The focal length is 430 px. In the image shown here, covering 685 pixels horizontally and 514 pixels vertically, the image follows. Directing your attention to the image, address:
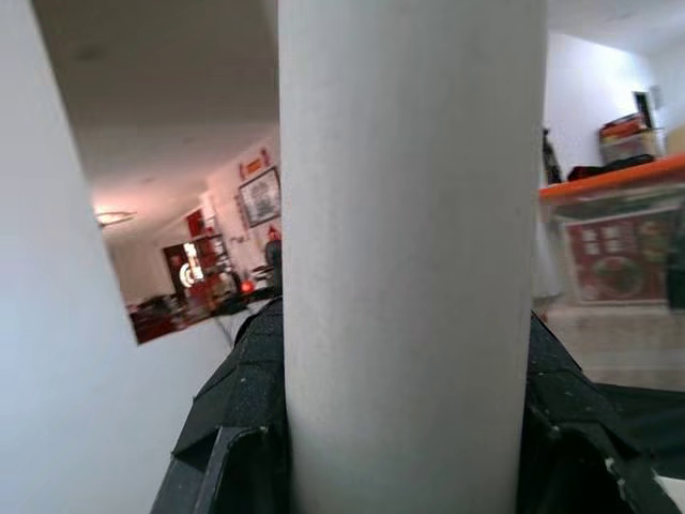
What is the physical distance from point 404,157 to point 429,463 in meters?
0.039

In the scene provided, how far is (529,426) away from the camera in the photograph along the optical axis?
6.2 cm

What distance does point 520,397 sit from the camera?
0.200ft

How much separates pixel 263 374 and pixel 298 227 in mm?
24

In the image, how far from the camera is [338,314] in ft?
0.185

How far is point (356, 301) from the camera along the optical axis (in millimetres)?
55

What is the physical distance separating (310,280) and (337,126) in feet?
0.067

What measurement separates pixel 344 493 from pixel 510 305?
3.4cm

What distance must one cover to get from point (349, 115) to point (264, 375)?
0.041 m

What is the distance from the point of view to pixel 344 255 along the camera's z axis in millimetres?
56

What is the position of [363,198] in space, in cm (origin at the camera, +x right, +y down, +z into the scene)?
(0.2, -0.7, 5.4)

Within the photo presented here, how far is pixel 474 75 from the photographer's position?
0.055m

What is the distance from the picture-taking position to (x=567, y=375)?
0.223ft

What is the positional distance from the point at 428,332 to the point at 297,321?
0.019 m

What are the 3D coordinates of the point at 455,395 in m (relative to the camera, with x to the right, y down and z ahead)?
(0.014, 0.018, 0.055)

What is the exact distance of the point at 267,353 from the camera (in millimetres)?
72

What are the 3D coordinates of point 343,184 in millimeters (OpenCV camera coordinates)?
(0, -9, 55)

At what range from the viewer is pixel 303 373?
0.060 meters
